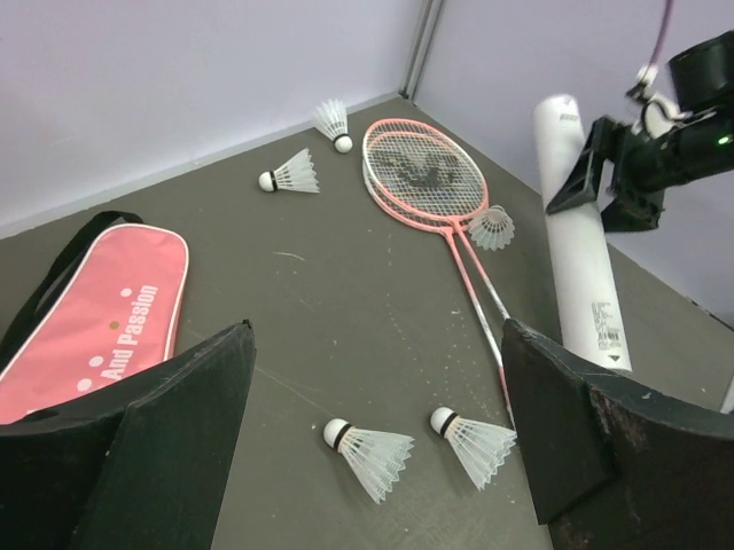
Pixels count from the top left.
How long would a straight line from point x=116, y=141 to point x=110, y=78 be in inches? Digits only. 3.2
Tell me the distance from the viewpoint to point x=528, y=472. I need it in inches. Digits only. 4.8
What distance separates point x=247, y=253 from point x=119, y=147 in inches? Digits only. 8.6
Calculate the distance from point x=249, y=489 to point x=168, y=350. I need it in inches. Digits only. 6.0
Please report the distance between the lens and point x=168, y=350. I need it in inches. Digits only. 17.1
